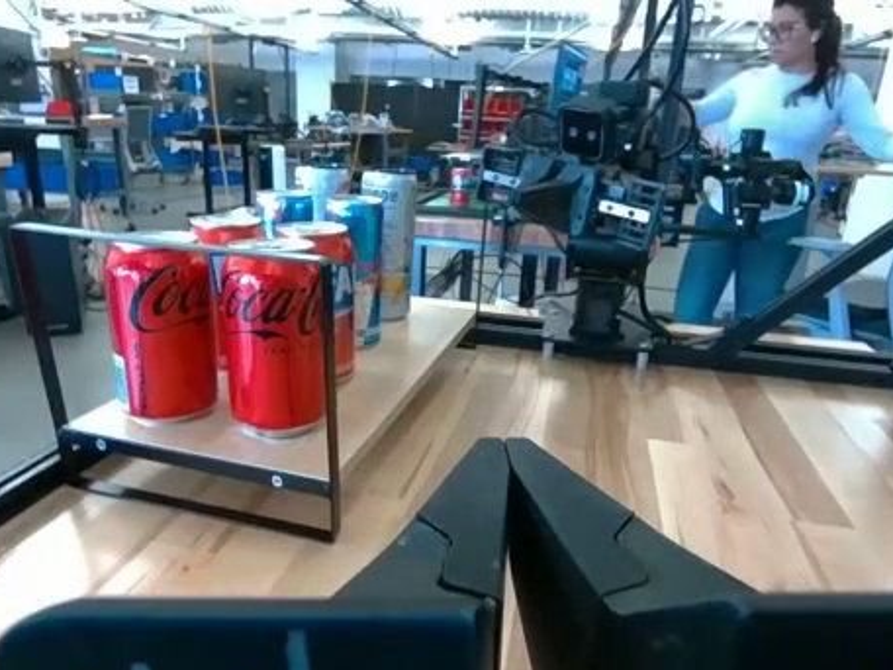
Which of the red can seen at (159, 287) or the blue can seen at (355, 212) would a right-to-left scan of the image pass over second?
A. the blue can
B. the red can
-> B. the red can
Suppose an object were set at the exact midpoint of the red can seen at (159, 287) and the blue can seen at (355, 212). Would it show up left of the red can seen at (159, 287) in the image?
A. yes
B. no
-> B. no
